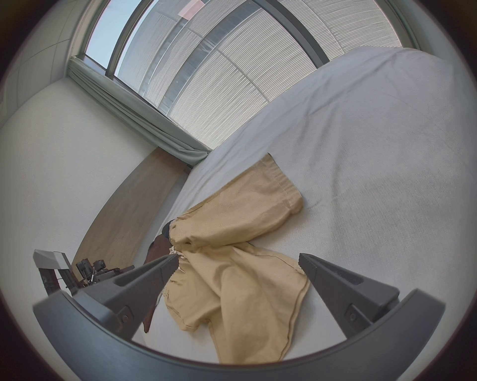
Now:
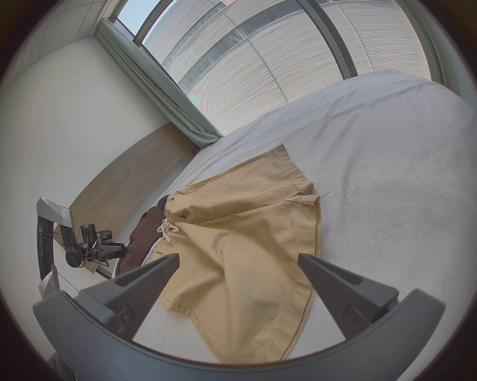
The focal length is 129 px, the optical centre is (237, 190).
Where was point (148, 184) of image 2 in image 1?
[149, 212]
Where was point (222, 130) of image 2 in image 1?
[209, 144]
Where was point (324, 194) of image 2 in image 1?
[316, 202]
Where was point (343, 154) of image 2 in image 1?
[329, 153]
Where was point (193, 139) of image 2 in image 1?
[183, 159]
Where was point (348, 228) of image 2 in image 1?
[344, 235]
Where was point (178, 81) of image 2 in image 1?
[158, 104]
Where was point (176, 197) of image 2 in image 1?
[177, 224]
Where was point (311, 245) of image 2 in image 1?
hidden
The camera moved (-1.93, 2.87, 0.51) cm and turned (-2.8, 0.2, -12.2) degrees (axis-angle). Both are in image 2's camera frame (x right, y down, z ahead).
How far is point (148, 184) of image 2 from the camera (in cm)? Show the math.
In image 1: (149, 212)
Lens distortion: too large to triangulate
Estimated depth ≈ 93.4 cm
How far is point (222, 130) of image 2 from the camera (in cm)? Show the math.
In image 1: (209, 144)
Lens distortion: small
With the camera's turn undone = (209, 144) rotated by (2.8, -0.2, 12.2) degrees = (219, 132)
Shift in x = 219 - 222 = -3 px, too small to triangulate
Estimated depth ≈ 128.5 cm
